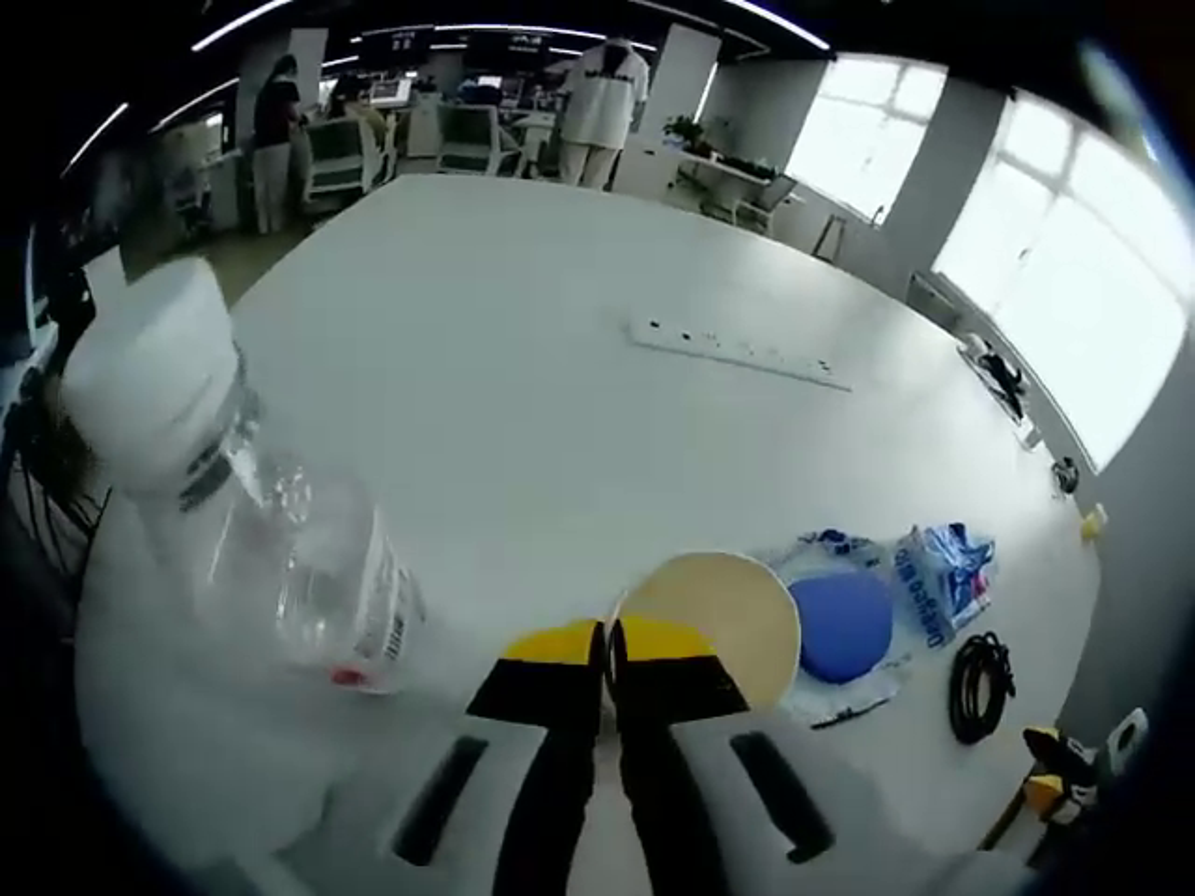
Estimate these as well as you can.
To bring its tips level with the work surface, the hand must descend 7.1 centimetres.
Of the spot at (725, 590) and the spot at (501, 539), the spot at (501, 539) is lower.
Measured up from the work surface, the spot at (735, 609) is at 7.7 centimetres.
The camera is 19.5 centimetres above the work surface.
